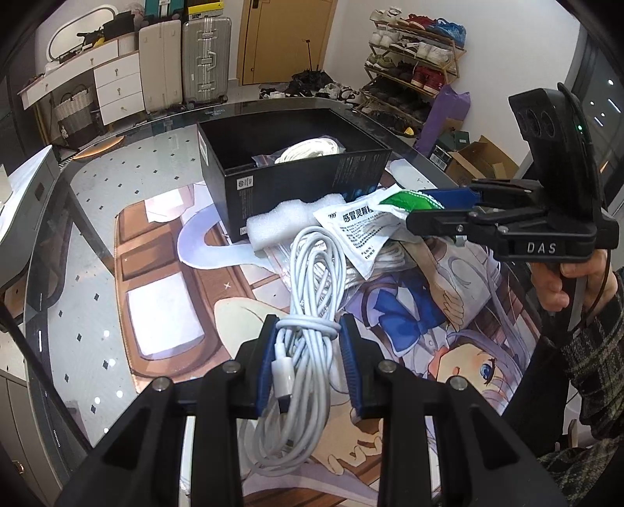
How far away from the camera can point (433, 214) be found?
0.475ft

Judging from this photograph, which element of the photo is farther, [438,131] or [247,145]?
[438,131]

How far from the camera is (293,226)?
0.638 feet

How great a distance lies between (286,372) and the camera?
0.291 feet

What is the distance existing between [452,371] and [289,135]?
1.049 ft

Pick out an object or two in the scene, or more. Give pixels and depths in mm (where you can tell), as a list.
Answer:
- coiled white cable [312,296]
- box [296,183]: 196 mm
- anime-print mat [410,312]: 200 mm

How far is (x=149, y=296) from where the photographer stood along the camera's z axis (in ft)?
0.542

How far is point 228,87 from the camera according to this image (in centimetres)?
172.2

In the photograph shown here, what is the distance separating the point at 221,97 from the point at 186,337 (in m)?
1.897

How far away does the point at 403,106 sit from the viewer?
130.0 cm

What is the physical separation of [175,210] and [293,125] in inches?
6.86

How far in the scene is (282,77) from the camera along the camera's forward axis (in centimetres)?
189.7

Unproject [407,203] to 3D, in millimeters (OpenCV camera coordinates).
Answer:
(75, -43, 172)

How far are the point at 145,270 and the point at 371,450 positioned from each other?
0.769ft

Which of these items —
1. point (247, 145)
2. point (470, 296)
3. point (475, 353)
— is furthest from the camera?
point (247, 145)

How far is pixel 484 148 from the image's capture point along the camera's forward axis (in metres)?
1.077

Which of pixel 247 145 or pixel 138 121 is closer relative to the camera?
pixel 247 145

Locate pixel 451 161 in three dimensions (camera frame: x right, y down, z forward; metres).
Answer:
(0.809, -0.561, 1.124)
